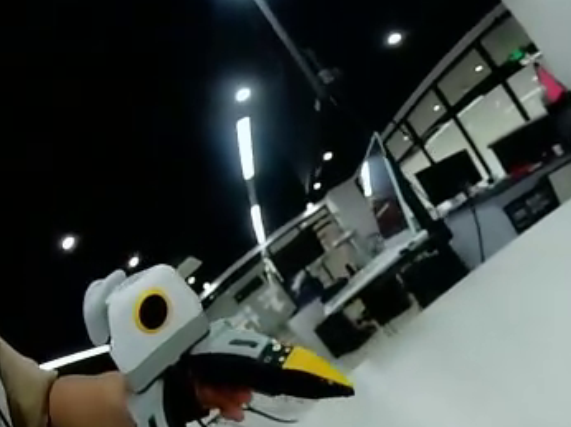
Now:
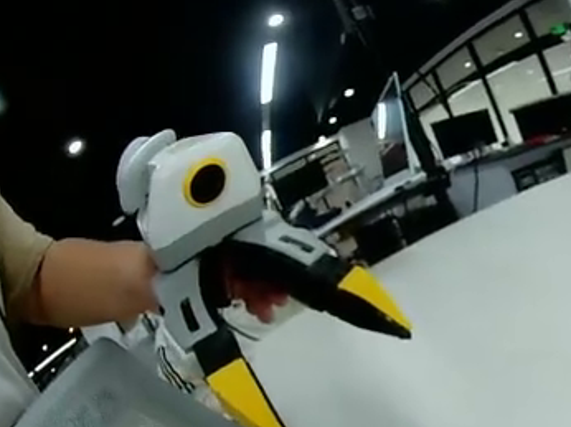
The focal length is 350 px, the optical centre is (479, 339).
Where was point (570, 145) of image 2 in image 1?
[554, 169]
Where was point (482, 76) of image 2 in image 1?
[453, 116]
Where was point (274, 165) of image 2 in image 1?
[269, 238]
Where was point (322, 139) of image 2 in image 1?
[310, 206]
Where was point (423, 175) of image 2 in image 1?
[424, 233]
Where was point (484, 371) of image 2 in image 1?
out of view
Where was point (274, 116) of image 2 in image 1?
[260, 190]
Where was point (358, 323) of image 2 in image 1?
moved
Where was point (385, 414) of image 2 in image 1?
out of view
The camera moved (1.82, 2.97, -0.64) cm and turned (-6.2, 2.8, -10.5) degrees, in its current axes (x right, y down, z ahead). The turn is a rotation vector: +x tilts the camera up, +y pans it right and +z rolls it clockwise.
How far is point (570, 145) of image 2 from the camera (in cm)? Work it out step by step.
Match in image 1: (554, 169)
Lens distortion: too large to triangulate
Estimated depth ≈ 195.6 cm
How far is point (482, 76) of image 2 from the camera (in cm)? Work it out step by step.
Match in image 1: (453, 116)
Lens distortion: too large to triangulate
Estimated depth ≈ 323.0 cm
